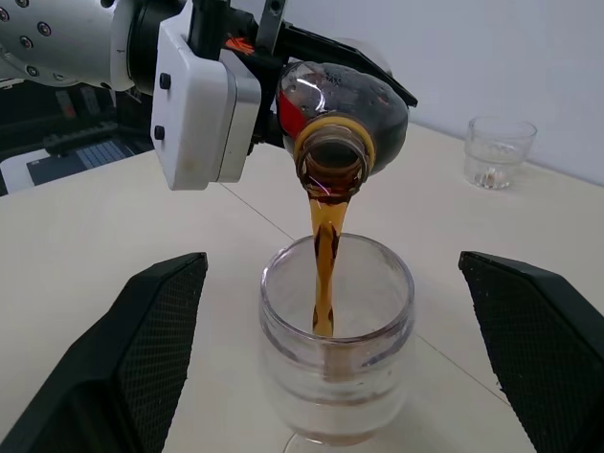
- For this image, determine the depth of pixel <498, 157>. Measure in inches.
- 19.3 in
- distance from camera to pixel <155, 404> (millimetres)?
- 67 mm
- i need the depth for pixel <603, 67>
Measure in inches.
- 18.0 in
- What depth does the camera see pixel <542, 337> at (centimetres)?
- 7.0 cm
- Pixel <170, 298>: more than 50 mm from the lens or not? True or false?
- true
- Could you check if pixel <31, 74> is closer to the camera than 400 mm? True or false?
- true
